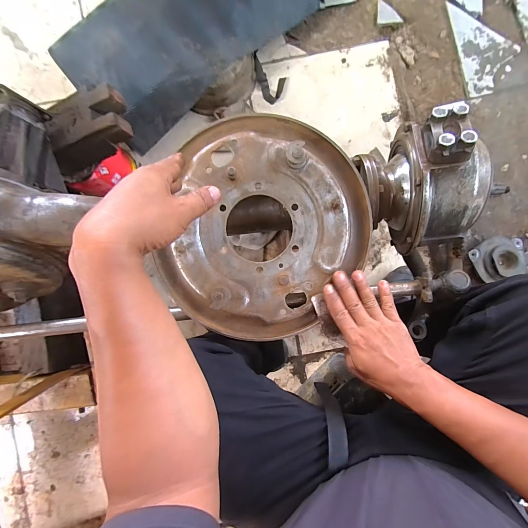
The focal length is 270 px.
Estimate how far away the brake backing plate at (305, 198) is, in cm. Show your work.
Opposite edges: (263, 114), (263, 341)
Actual span ≈ 31.5 cm
Span in the image = 341 - 114 = 227 px
Distance from the camera = focal length · actual span / span in the image = 270 · 31.5 / 227 = 37.5 cm
